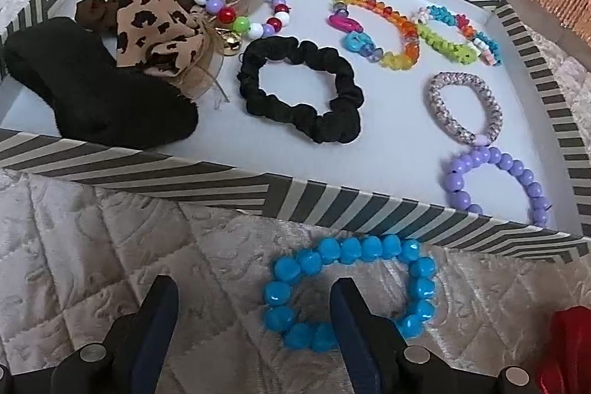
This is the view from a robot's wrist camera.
viewer distance to the black scrunchie: 0.156 metres
viewer distance to the striped tray: 0.121 metres
the black scrunchie_width: 0.060 metres
